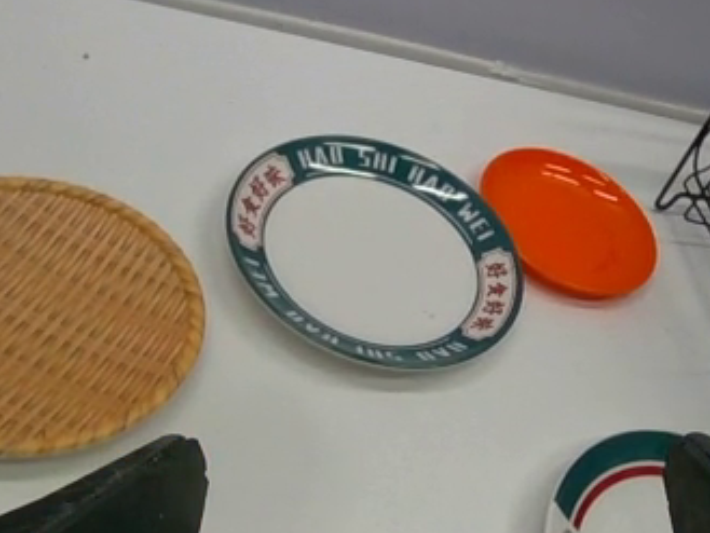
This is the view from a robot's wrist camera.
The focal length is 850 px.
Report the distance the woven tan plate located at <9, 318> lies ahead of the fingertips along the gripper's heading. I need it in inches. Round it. Close to 8 in.
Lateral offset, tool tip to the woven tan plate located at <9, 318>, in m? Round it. Something like 0.23 m to the left.
